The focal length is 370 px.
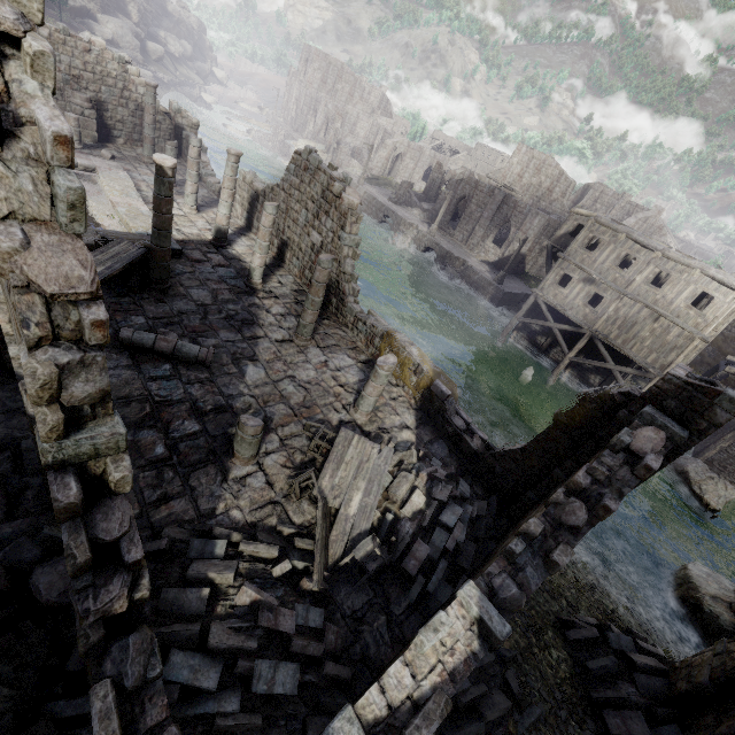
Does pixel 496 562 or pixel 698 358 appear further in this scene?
pixel 698 358

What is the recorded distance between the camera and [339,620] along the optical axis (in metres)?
6.70

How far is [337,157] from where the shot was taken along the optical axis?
5550cm

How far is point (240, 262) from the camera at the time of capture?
51.9ft

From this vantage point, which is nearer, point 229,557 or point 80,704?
point 80,704

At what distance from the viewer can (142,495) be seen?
705cm

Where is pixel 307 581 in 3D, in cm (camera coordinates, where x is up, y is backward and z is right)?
(-378, -648, -106)

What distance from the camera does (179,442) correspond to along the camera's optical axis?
8.22 m

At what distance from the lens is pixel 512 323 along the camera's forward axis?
91.9ft

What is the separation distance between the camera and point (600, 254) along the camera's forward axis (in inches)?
931

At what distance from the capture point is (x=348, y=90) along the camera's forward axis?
223 ft

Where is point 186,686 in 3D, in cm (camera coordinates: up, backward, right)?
(-413, -477, -235)

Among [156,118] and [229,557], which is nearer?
[229,557]

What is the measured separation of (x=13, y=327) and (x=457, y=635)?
7025 mm

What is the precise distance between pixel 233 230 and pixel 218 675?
1797 centimetres

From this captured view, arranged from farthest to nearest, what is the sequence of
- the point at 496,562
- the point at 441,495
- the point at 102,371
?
the point at 441,495
the point at 496,562
the point at 102,371

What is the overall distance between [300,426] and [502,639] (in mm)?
6536

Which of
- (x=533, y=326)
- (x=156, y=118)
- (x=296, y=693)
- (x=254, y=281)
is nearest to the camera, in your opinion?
(x=296, y=693)

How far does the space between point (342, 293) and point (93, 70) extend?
1925 cm

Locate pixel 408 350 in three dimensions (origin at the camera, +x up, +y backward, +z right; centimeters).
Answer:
(58, -1283, 142)

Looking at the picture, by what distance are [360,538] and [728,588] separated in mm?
15201

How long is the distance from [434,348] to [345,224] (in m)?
12.1

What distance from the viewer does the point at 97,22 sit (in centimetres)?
7050
